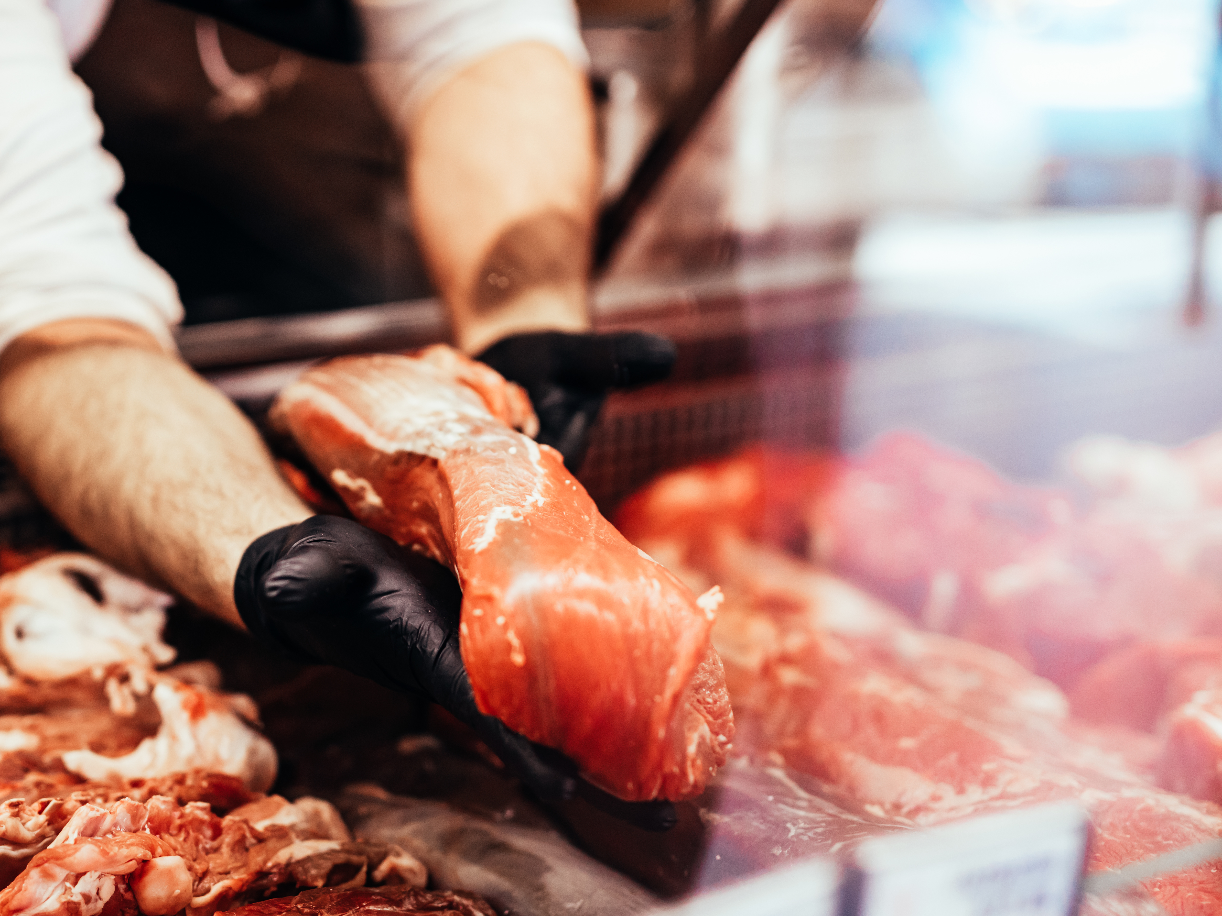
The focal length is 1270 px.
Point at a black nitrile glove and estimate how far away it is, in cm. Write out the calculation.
Pixel: (392, 637)
Edge pixels: (258, 537), (667, 826)
Apparent size = √((667 - 258)² + (826 - 537)²) = 501 px
Physical size ≈ 20.6 cm
Depth = focal length × physical size / apparent size = 1270 × 20.6 / 501 = 52.2 cm
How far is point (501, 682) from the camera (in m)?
0.444
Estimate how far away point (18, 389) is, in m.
0.730
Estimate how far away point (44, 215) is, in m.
0.750
